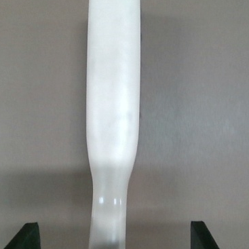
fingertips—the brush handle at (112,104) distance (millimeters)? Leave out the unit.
80

